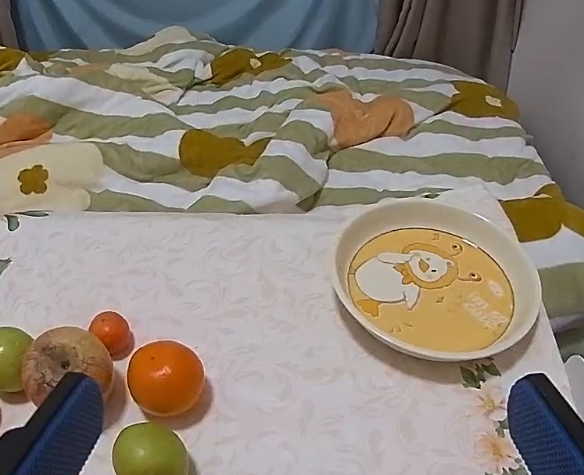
Query: Tell me the distance from the viewpoint to the spot at pixel (196, 24). Report lengths in cm.
Result: 154.3 cm
Query: Tell me the distance from the viewpoint to the spot at pixel (525, 401). Report lengths in cm.
Result: 9.6 cm
Query: Tell me the distance from the viewpoint to the spot at pixel (284, 178). Report lengths in cm.
Result: 79.6 cm
Query: Tell me the distance from the viewpoint to the spot at pixel (431, 37). Report lengths in cm.
Result: 143.6 cm
Query: Tell me the distance from the viewpoint to the spot at pixel (470, 237). Report lengths in cm.
Result: 48.1 cm
